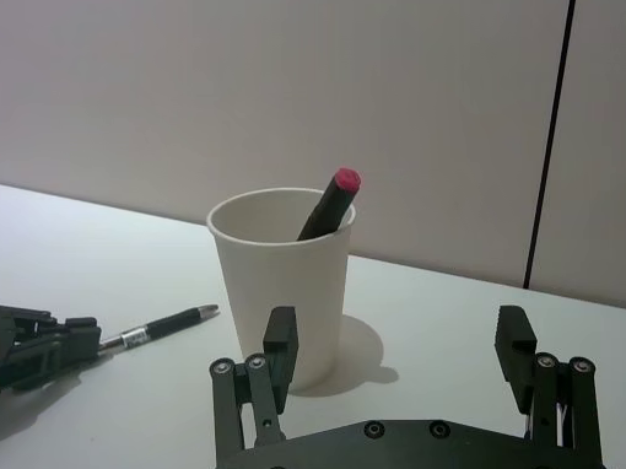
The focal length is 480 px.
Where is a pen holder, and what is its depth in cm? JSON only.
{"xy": [279, 282], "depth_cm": 26.8}
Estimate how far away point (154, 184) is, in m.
0.554
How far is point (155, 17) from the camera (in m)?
0.466
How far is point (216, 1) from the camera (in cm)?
43.7
